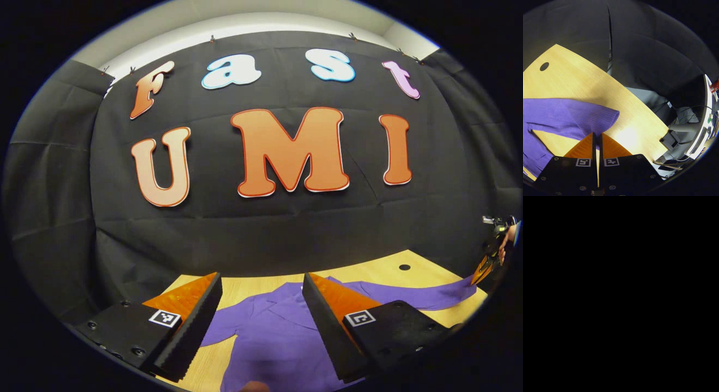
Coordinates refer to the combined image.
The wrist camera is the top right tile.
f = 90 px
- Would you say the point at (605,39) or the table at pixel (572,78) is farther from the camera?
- Comparing how far the point at (605,39) and the table at pixel (572,78) are from the camera, the farther is the point at (605,39).
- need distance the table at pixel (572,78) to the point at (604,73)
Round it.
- distance from the table at pixel (572,78) to the point at (604,73) is roughly 11 centimetres
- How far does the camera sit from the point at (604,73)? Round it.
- From where the picture was taken, the point at (604,73) is about 28 centimetres away.
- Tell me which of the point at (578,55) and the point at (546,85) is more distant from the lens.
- In terms of distance to the camera, between the point at (578,55) and the point at (546,85) the larger belongs to the point at (578,55).
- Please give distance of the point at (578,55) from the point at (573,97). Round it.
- The direct distance between the point at (578,55) and the point at (573,97) works out to 21 centimetres.
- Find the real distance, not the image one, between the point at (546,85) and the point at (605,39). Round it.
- The actual distance between the point at (546,85) and the point at (605,39) is close to 55 centimetres.
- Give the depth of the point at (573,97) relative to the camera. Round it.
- The point at (573,97) has a depth from the camera of 24 centimetres.
